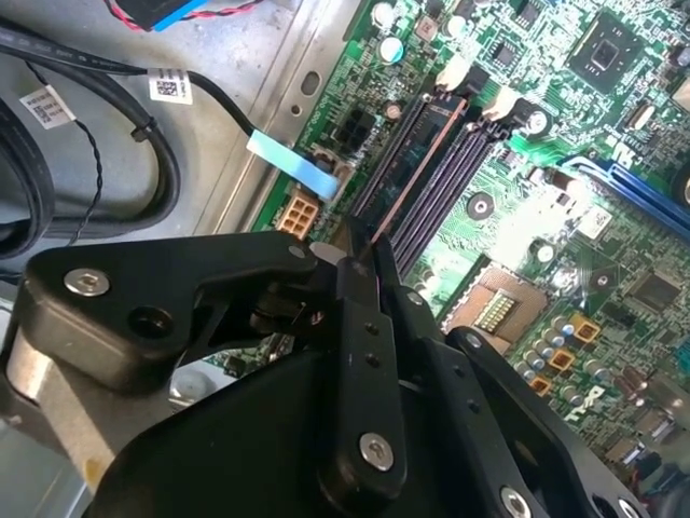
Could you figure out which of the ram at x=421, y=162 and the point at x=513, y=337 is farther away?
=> The point at x=513, y=337.
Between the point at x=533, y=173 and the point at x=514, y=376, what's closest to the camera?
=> The point at x=514, y=376.
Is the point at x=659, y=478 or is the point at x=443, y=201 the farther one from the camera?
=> The point at x=659, y=478.
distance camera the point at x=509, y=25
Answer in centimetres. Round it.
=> 15 centimeters.
